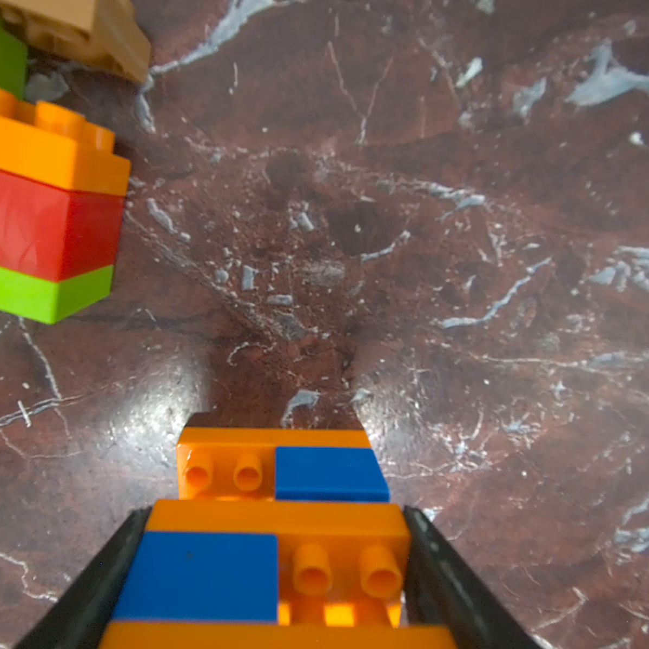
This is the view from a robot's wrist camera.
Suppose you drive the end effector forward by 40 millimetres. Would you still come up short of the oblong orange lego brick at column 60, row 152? no
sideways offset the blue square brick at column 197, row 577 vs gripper 16 millimetres to the left
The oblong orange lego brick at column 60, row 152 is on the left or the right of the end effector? left
